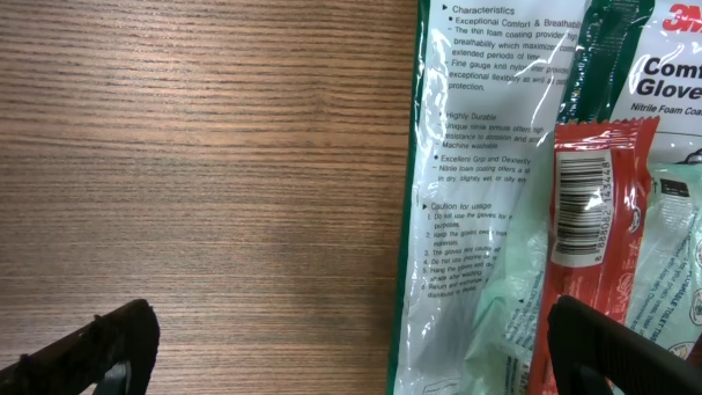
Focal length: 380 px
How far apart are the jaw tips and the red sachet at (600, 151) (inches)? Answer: 3.1 in.
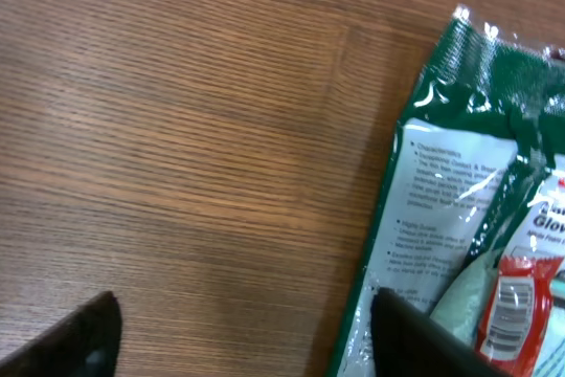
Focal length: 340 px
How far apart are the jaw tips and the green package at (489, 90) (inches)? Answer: 5.7 in.
